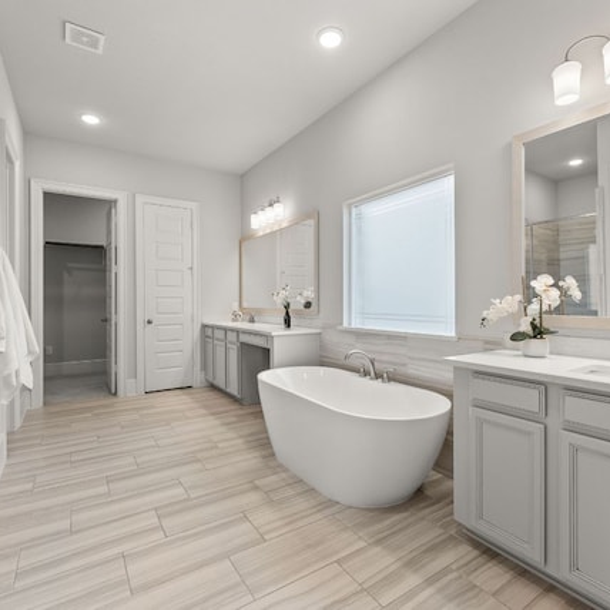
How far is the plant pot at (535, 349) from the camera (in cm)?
181.0
